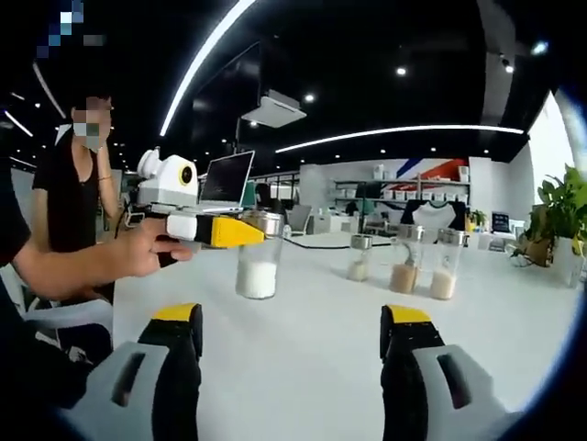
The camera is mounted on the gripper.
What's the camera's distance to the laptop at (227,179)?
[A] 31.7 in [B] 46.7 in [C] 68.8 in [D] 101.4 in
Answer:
[A] 31.7 in
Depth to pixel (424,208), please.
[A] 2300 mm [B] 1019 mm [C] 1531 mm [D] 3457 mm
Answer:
[B] 1019 mm
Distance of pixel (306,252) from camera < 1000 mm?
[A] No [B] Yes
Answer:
[B] Yes
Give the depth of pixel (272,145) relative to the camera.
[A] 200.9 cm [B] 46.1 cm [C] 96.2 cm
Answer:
[A] 200.9 cm
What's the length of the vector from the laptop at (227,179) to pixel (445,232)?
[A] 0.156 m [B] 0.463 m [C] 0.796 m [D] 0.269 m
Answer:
[C] 0.796 m
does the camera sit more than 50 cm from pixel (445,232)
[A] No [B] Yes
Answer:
[A] No
